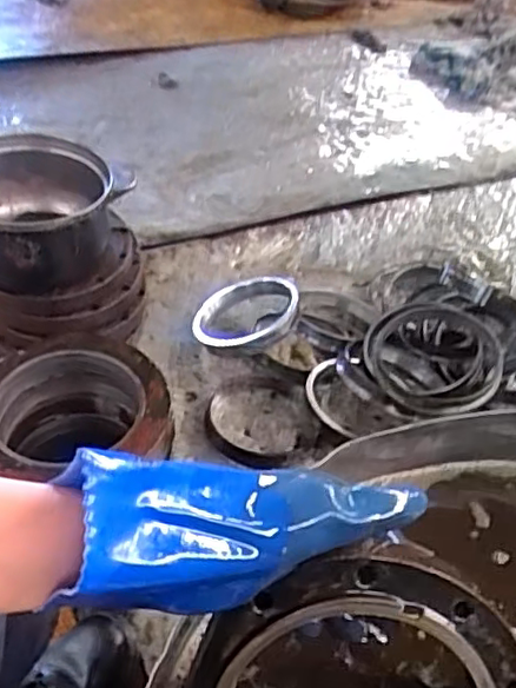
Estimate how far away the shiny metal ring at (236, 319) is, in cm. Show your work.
Opposite edges: (192, 334), (300, 295)
Actual span: about 18.7 cm
Apparent span = sqrt((300 - 192)^2 + (334 - 295)^2) = 115 px
Focal length: about 710 px
Distance from the camera = focal length * actual span / apparent span = 710 * 18.7 / 115 = 115.5 cm
